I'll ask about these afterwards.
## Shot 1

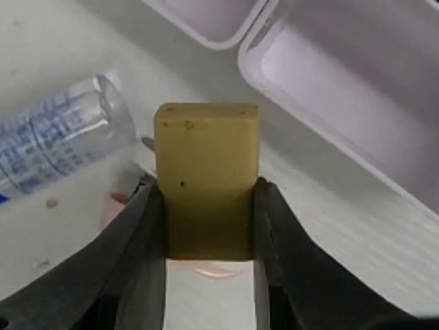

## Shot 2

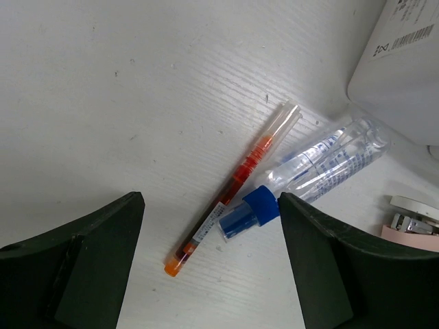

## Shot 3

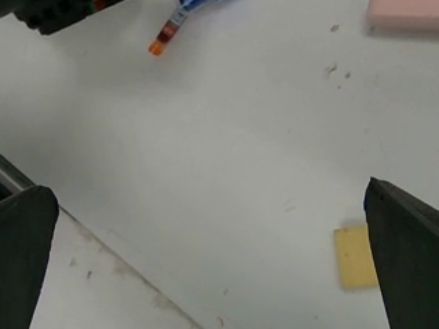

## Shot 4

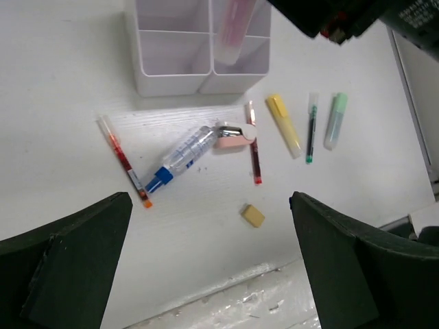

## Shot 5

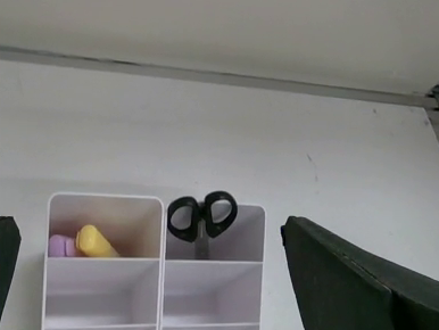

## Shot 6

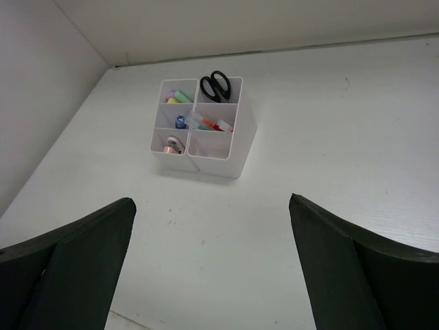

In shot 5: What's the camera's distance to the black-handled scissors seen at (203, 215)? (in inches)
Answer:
15.5
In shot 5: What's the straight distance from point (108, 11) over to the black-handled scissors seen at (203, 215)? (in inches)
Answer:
11.9
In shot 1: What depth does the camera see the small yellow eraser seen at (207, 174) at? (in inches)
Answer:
5.4
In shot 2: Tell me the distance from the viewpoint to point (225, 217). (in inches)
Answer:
6.9
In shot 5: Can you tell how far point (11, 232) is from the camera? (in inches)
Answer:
5.4
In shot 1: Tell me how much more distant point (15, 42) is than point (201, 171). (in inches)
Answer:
5.5
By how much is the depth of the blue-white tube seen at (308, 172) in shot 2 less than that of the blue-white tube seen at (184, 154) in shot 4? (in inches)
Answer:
7.0
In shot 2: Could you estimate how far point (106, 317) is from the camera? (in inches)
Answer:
4.0
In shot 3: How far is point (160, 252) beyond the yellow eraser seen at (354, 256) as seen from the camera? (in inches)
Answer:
3.2
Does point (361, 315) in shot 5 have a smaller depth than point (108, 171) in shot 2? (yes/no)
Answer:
yes
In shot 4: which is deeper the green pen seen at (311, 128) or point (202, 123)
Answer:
green pen seen at (311, 128)
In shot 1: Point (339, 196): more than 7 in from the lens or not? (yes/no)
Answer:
yes
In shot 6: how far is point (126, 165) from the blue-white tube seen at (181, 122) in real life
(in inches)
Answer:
9.3
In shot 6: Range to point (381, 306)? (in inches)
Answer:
2.6
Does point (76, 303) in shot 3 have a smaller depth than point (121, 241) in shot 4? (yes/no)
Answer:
no
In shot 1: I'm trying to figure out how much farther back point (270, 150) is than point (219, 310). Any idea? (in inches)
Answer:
7.6
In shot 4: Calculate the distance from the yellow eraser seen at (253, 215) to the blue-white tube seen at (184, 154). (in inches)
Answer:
5.7
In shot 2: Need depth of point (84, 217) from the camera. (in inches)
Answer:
4.1
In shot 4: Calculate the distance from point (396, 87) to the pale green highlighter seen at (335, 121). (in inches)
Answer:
9.6
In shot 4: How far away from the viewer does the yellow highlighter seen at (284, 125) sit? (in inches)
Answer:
18.7
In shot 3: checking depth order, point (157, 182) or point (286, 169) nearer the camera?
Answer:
point (286, 169)
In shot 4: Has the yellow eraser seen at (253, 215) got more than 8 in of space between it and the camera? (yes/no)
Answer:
yes
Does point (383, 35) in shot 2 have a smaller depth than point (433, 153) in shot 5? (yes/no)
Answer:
yes
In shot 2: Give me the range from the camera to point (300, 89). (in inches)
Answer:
7.5
